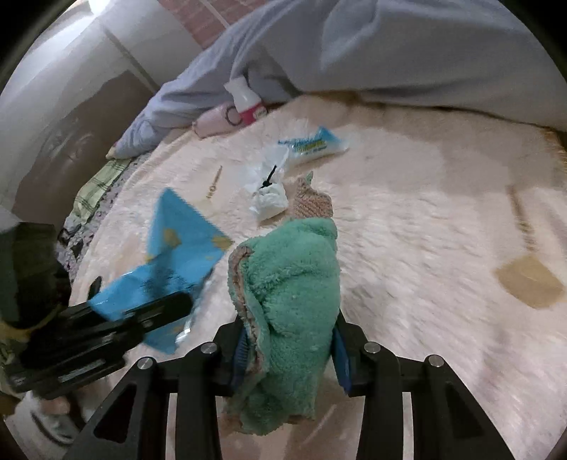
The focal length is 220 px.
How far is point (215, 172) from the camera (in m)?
0.334
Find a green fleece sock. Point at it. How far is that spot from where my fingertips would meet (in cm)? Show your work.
Where the fingertips would meet: pixel (287, 310), depth ≈ 12.9 cm
Green fleece sock: pixel (293, 283), depth ≈ 9.2 cm
Forward = object depth - fingertip depth = 9.2 - 12.9 = -3.7 cm
Right of the fingertips ≈ 0.2 cm
Down from the fingertips ≈ -2.3 cm
Straight-line distance = sqrt(forward^2 + right^2 + down^2) = sqrt((-3.7)^2 + 0.2^2 + (-2.3)^2) = 4.4 cm
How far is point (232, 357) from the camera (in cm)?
7.4
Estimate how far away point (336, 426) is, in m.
0.101
